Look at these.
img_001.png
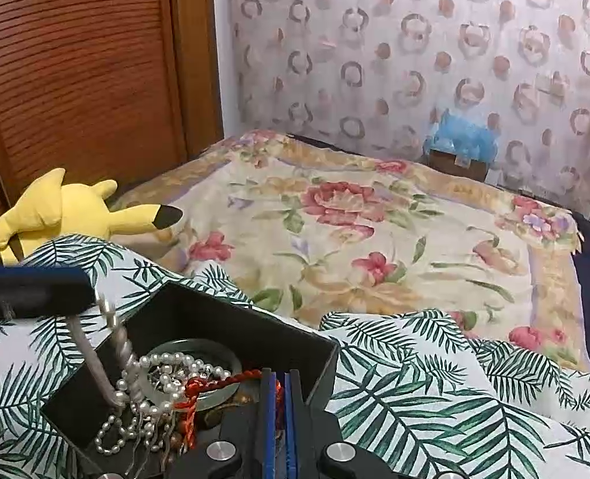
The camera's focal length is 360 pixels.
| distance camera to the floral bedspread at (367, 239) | 88cm |
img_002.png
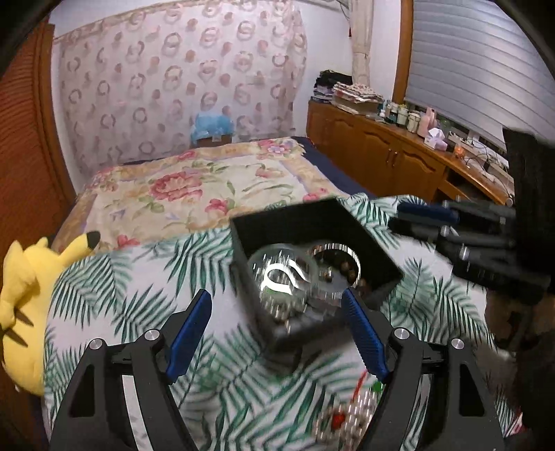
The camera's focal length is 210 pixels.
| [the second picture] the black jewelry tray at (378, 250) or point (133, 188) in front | the black jewelry tray at (378, 250) |
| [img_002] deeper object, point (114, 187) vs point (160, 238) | point (114, 187) |
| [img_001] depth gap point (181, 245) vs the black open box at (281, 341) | 64cm |
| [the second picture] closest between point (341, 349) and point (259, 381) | point (259, 381) |
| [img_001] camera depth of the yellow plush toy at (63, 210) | 61cm |
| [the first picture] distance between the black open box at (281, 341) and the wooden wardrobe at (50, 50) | 103cm |
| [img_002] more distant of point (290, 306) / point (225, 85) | point (225, 85) |
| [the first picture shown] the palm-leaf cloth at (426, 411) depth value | 20cm |
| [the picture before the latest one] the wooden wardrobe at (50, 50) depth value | 71cm |
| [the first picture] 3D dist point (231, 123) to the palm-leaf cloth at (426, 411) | 238cm |
